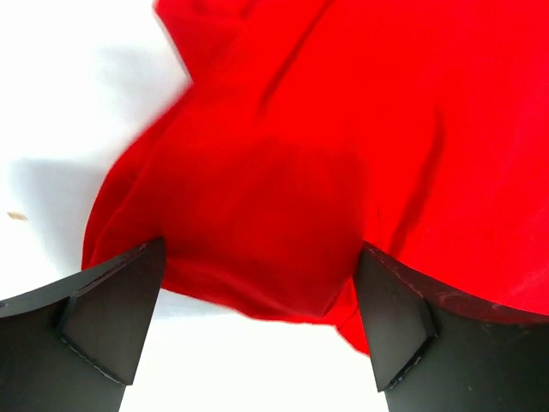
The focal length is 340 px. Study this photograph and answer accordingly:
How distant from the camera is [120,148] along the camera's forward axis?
124 mm

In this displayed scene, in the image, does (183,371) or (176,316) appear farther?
(183,371)

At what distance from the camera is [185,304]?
0.565 ft

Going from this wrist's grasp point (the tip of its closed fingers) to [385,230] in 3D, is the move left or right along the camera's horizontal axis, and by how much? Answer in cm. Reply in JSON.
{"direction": "right", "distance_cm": 5.9}

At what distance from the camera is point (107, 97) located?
0.375ft

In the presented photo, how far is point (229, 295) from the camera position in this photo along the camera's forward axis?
6.24 inches

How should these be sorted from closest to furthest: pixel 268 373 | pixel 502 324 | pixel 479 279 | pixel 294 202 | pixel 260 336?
pixel 502 324 → pixel 294 202 → pixel 479 279 → pixel 260 336 → pixel 268 373

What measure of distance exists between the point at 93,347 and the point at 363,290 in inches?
3.68

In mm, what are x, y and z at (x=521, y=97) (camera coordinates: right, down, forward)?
(103, -45, 135)

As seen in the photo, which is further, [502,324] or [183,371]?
[183,371]

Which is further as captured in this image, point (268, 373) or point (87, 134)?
point (268, 373)

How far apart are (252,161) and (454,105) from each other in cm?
8.4

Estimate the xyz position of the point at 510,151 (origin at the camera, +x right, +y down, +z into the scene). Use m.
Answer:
(0.105, -0.025, 0.144)

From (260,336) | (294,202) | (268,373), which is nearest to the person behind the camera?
(294,202)

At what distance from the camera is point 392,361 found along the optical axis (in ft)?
0.327

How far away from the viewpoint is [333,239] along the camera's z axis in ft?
0.483

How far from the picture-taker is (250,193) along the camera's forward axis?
0.135 m

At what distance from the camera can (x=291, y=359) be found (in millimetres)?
217

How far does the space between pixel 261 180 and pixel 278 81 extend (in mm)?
37

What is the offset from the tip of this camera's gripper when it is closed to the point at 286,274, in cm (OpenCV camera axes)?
(1.4, 1.2, 0.0)

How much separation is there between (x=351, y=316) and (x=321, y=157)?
0.295ft

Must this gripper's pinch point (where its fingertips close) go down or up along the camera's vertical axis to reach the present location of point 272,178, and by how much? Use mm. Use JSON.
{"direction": "up", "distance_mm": 29}

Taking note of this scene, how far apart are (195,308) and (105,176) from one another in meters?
0.083

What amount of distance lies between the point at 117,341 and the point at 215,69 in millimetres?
95

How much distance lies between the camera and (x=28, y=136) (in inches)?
4.55

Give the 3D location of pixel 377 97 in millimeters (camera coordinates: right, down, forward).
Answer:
(42, -43, 129)

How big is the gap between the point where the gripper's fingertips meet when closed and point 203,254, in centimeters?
2.3
